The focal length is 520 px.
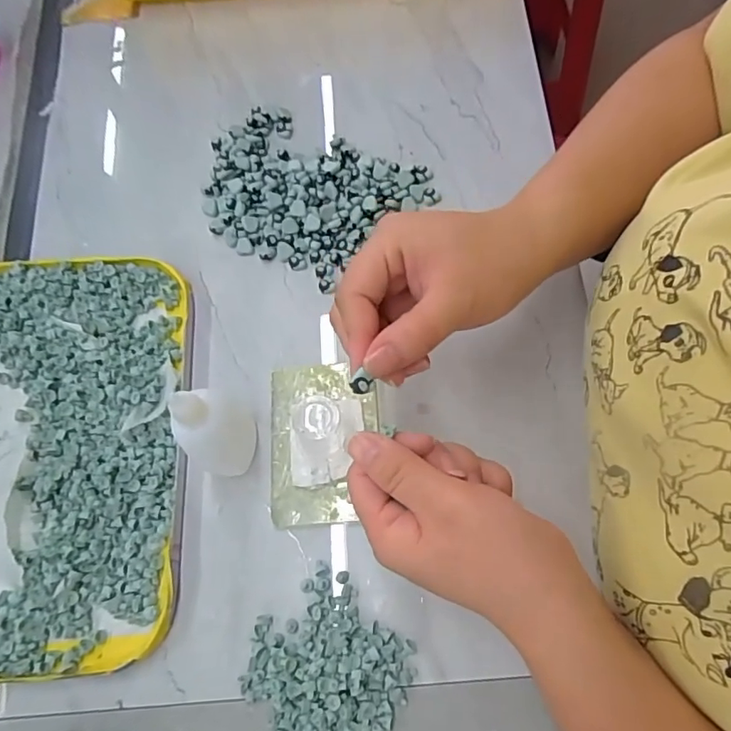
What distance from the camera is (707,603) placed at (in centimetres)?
18.9

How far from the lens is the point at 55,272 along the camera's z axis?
39.7cm

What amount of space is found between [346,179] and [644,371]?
10.19 inches

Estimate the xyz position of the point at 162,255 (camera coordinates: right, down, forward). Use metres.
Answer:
(-0.147, -0.075, 0.408)

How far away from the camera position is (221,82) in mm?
477

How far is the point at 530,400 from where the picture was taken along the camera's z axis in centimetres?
33.7

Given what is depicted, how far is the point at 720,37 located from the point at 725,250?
168 mm

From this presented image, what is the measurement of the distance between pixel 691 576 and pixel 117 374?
0.341 meters

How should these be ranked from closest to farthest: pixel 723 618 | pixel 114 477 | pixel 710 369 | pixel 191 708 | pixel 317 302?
pixel 723 618 → pixel 710 369 → pixel 191 708 → pixel 114 477 → pixel 317 302

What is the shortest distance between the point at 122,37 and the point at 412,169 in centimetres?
30.1

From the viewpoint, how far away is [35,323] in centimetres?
38.0

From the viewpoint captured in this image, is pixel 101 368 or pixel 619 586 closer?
pixel 619 586

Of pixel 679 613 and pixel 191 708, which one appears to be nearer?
pixel 679 613

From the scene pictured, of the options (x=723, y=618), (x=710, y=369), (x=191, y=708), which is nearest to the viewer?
(x=723, y=618)

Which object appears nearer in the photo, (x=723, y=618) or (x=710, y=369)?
(x=723, y=618)

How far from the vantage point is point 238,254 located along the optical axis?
15.83 inches

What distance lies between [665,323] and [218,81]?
0.411 metres

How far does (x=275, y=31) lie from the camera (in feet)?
1.631

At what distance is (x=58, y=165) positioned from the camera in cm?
46.9

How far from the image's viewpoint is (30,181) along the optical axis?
46.1cm

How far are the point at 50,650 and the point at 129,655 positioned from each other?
4.8cm

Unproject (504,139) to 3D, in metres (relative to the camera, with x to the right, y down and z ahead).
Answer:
(0.108, -0.166, 0.426)

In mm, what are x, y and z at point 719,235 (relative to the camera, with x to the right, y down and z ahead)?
(149, -51, 221)
